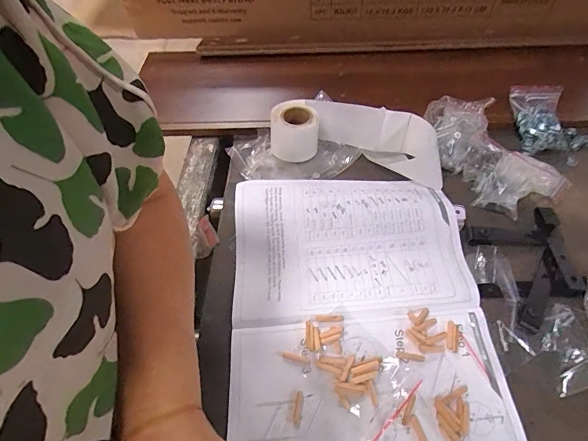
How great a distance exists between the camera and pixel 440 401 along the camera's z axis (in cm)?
36.7

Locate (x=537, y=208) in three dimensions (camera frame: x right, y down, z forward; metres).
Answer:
(0.331, -0.016, 0.491)

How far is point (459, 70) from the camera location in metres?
0.687

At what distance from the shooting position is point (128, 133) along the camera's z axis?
28.3 cm

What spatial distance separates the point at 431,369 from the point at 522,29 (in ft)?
2.770

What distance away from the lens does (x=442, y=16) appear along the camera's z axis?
2.533ft

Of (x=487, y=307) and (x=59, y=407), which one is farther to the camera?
(x=487, y=307)

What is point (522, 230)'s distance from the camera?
483 millimetres

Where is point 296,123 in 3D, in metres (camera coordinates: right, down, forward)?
(0.004, -0.139, 0.542)

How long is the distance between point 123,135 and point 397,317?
32.6cm

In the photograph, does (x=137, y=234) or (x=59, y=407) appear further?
(x=137, y=234)

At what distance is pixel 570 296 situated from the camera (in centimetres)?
41.9

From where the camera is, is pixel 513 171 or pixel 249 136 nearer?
pixel 513 171

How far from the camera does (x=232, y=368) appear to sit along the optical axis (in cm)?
40.7

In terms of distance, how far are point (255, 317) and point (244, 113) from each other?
36.1 centimetres

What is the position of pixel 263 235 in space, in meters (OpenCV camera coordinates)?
(-0.039, 0.019, 0.497)

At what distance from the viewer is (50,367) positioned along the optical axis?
191mm

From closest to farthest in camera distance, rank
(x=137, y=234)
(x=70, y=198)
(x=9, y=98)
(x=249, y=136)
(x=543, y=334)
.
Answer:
1. (x=9, y=98)
2. (x=70, y=198)
3. (x=137, y=234)
4. (x=543, y=334)
5. (x=249, y=136)

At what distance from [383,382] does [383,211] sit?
20.9cm

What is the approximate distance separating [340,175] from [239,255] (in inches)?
7.48

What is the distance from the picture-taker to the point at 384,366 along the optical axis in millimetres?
392

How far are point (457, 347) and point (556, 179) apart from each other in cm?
28.9

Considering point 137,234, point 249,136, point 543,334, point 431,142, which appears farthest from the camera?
point 249,136
